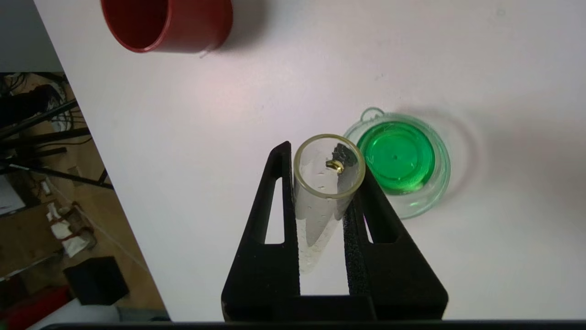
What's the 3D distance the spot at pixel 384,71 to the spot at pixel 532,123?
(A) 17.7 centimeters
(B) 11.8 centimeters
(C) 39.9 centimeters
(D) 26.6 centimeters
(B) 11.8 centimeters
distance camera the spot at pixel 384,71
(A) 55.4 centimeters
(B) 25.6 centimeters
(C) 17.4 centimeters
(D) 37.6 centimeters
(B) 25.6 centimeters
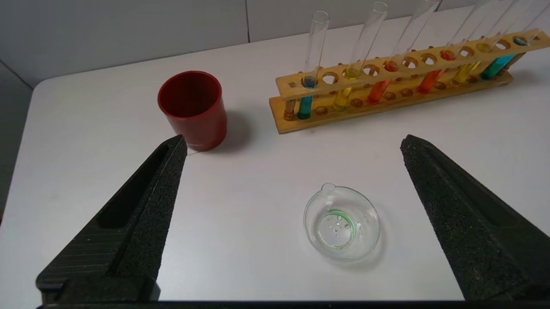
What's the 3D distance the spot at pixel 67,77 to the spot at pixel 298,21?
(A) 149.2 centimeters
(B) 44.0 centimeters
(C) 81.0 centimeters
(B) 44.0 centimeters
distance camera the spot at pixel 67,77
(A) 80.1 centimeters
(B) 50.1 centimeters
(B) 50.1 centimeters
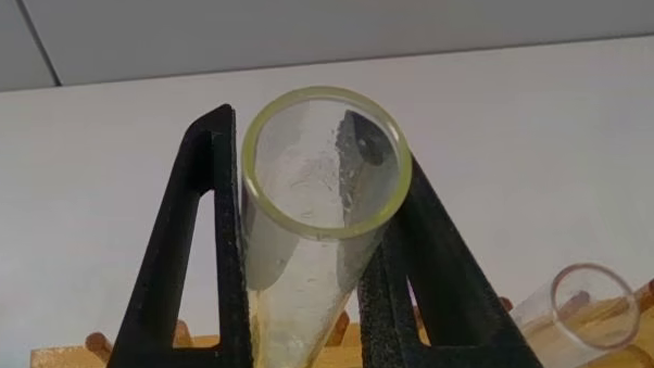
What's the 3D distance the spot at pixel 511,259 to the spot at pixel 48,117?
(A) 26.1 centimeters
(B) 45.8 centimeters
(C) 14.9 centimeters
(A) 26.1 centimeters
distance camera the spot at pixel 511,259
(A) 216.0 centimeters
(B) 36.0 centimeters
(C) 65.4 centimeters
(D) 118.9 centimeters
(B) 36.0 centimeters
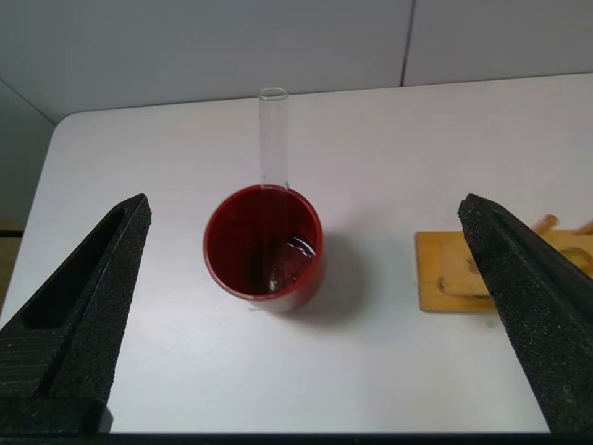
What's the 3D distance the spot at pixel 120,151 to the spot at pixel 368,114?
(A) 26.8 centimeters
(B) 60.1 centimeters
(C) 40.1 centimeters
(A) 26.8 centimeters
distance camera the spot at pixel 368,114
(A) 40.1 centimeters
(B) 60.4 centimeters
(A) 40.1 centimeters
